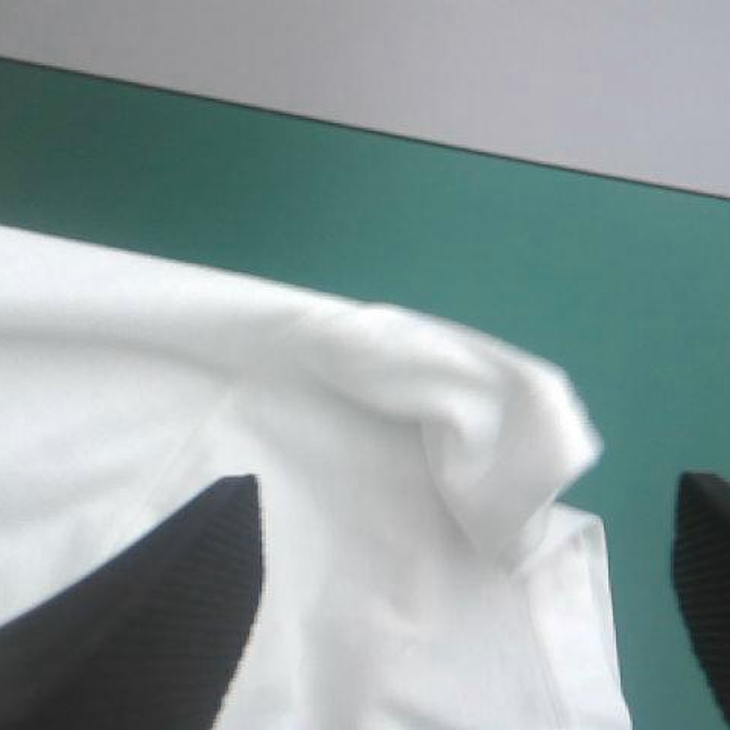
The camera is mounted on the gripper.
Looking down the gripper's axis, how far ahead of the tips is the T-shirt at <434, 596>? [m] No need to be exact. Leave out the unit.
0.10
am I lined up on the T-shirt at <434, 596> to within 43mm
nope
